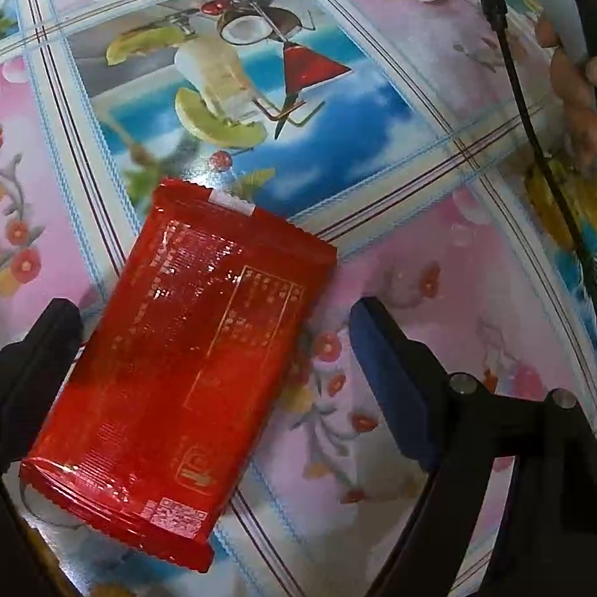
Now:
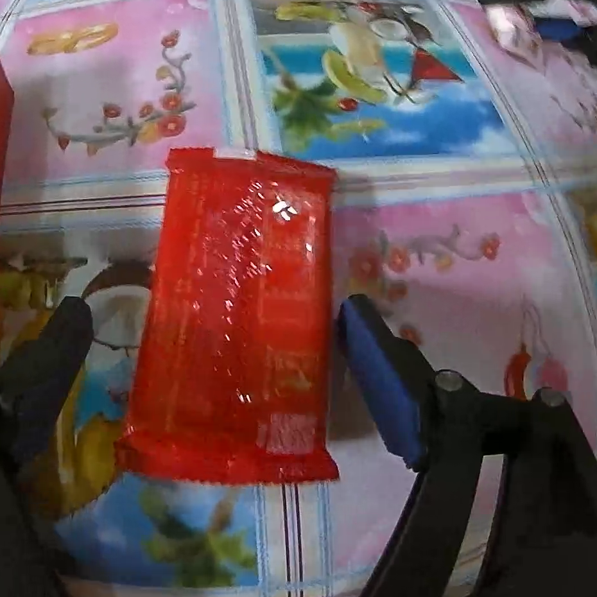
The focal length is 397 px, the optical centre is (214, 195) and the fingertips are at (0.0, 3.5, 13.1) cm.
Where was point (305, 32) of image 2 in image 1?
[146, 72]
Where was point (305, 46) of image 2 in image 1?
[150, 93]
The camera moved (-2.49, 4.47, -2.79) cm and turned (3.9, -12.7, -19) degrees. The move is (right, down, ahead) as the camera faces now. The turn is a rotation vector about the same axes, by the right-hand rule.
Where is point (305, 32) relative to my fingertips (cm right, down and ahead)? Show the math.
Match in image 1: (146, 72)
Lens distortion: too large to triangulate
Estimated depth ≈ 19.5 cm
Right of the camera ≈ 4.9 cm
Down from the camera ≈ -8.7 cm
From the fingertips = (right, down, depth) - fingertips = (4.9, -8.7, 19.5) - (0.0, 3.5, 13.1) = (4.9, -12.2, 6.4) cm
Would closing now pinch that exact spot? no
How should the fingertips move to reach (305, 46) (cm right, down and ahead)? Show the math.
Match in image 1: (150, 93)
Lens distortion: too large to triangulate
Estimated depth ≈ 18.9 cm
Right of the camera ≈ 4.7 cm
Down from the camera ≈ -7.6 cm
From the fingertips = (right, down, depth) - fingertips = (4.7, -7.6, 18.9) - (0.0, 3.5, 13.1) = (4.7, -11.1, 5.8) cm
Would closing now pinch that exact spot? no
